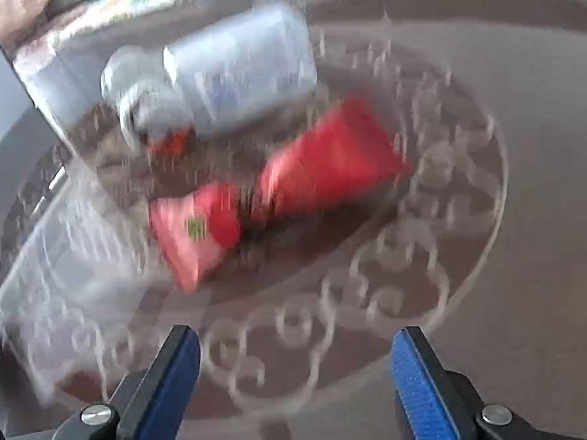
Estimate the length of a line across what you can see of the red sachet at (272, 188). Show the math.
Real span ≈ 11.9 cm
Opposite edges: (163, 250), (382, 128)
Span in pixels = √((382 − 163)² + (250 − 128)²) = 251 px
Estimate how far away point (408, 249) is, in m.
0.173
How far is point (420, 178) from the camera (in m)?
0.196
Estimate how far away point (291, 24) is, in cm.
22.8
